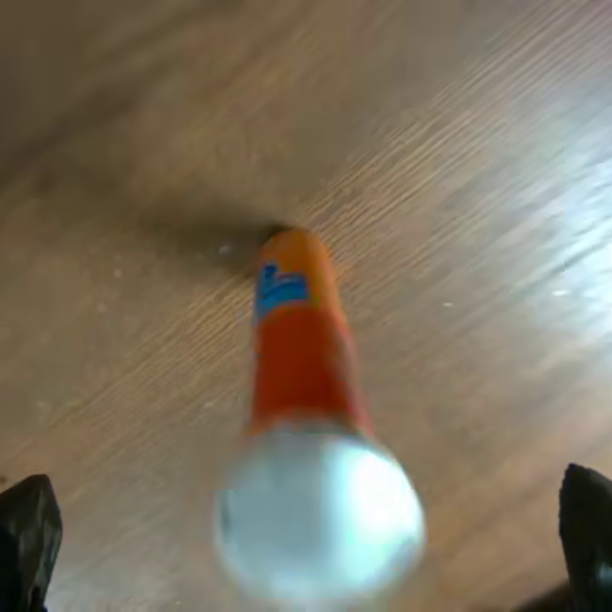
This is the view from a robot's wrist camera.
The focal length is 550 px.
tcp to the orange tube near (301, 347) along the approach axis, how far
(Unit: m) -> 0.037
